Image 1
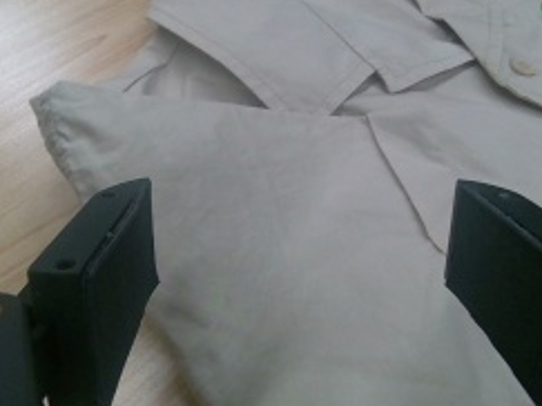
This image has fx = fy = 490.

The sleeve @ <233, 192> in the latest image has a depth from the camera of 15 cm.
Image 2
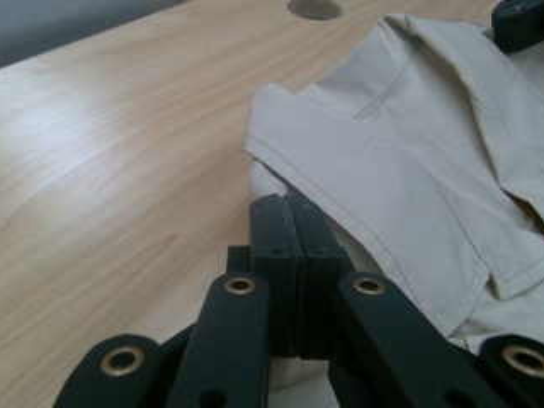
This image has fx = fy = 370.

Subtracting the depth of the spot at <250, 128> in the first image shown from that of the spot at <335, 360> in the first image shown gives -3 cm.
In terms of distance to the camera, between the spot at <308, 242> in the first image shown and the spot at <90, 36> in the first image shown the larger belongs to the spot at <90, 36> in the first image shown.
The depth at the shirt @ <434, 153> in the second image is 19 cm.
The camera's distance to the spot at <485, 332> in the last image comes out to 13 cm.
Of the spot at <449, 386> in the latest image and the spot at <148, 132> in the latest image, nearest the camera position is the spot at <449, 386> in the latest image.
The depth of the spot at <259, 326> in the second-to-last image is 13 cm.
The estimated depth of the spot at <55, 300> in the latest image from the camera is 14 cm.
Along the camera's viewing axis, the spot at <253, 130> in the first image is 16 cm out.
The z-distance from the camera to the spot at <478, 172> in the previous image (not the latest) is 17 cm.
